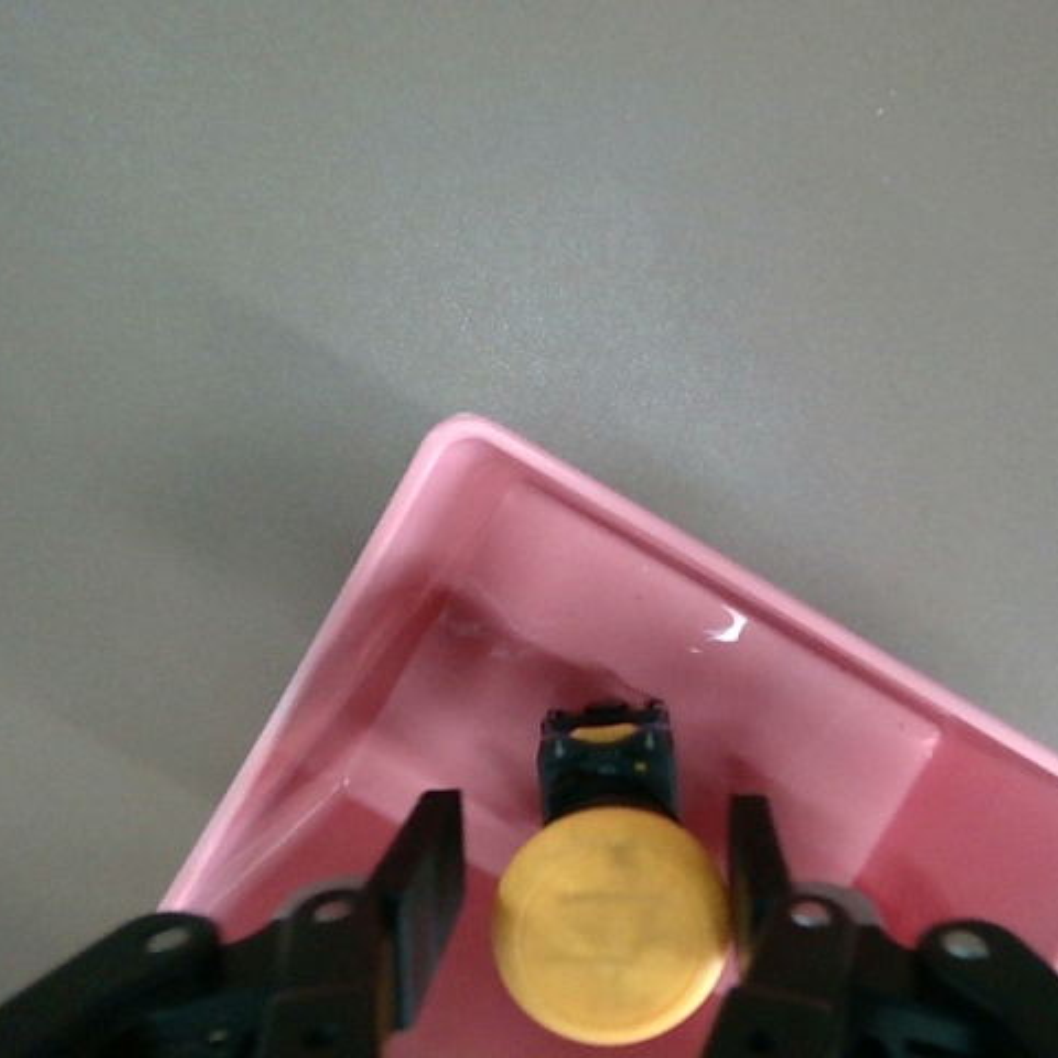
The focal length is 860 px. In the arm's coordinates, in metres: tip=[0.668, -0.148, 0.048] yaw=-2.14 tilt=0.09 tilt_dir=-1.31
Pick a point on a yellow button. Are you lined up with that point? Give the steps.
Yellow button: pixel (607, 922)
Where the gripper would land: (599, 842)
Offset right in the image: about 0.001 m
Offset up in the image: about 0.001 m
Image right, in the arm's axes = (cos(yaw), sin(yaw)) = (cos(-2.14), sin(-2.14)) = (-0.539, -0.842)
Image up, in the arm's axes = (-sin(yaw), cos(yaw)) = (0.842, -0.539)
Move = offset right * image right + offset up * image up = 0.001 * (-0.539, -0.842) + 0.001 * (0.842, -0.539) = (0.000, -0.001) m
Goal = tip + move = (0.668, -0.148) + (0.000, -0.001) = (0.668, -0.149) m
Length of the move = sqrt(0.000^2 + (-0.001)^2) = 0.001 m
Lined up (within 0.02 m)? 0.001 < 0.02, so yes
